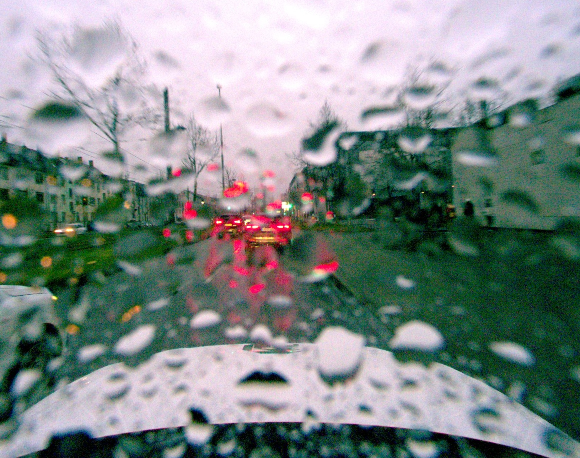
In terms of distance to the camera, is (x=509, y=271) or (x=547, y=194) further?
(x=547, y=194)

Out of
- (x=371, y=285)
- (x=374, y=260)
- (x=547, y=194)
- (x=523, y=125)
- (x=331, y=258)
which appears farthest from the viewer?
(x=523, y=125)

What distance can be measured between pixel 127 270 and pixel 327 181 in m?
23.3

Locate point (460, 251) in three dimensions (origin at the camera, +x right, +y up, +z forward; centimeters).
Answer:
(523, -67, 1123)

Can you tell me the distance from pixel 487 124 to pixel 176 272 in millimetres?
20124

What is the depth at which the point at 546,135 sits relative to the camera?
16.1 metres

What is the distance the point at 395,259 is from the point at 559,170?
34.7ft

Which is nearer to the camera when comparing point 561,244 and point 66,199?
point 561,244

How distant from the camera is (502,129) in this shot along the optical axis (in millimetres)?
18863

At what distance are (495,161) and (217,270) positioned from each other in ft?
56.9

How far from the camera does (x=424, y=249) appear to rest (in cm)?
1192

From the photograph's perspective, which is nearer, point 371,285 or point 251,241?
point 371,285

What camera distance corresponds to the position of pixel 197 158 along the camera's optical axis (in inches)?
1016

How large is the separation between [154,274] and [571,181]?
16.6m

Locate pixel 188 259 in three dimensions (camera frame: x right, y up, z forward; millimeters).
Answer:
(-3562, -1027, 11741)

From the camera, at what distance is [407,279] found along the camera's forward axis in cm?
744

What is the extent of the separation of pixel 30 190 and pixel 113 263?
54.9 meters

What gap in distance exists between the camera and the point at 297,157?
31187 millimetres

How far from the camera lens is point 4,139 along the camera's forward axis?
50.3 metres

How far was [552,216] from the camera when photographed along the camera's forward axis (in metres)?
16.1

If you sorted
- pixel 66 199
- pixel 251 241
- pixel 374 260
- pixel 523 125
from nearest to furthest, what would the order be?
1. pixel 374 260
2. pixel 251 241
3. pixel 523 125
4. pixel 66 199

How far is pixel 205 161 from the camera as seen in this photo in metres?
25.5

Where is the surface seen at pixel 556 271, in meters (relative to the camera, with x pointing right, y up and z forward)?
(5.41, -0.84, 7.56)
